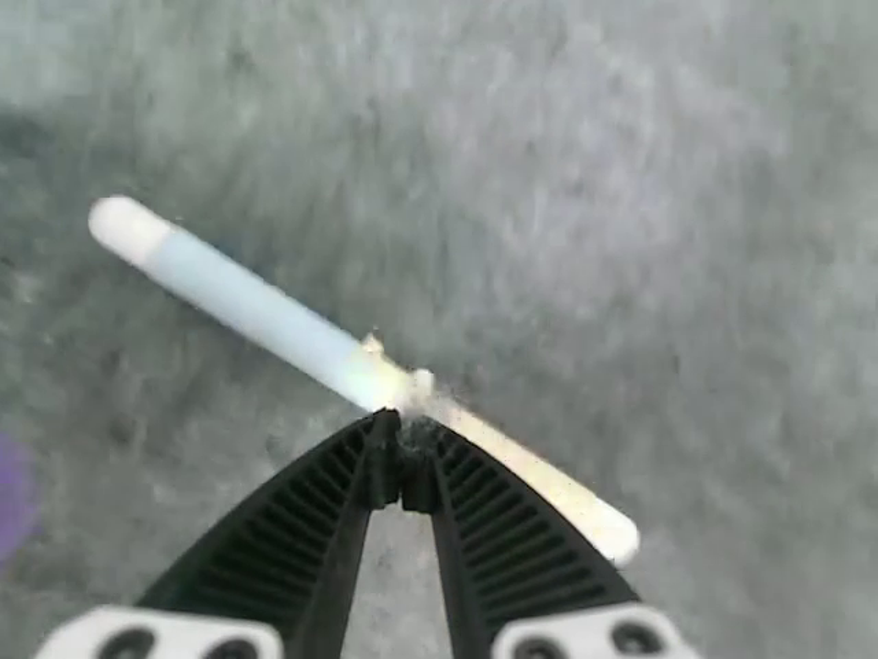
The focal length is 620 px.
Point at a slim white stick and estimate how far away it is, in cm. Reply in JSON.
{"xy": [162, 250], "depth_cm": 13.4}
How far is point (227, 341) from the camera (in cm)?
14.0
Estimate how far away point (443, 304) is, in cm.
14.2
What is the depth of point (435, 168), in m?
0.137
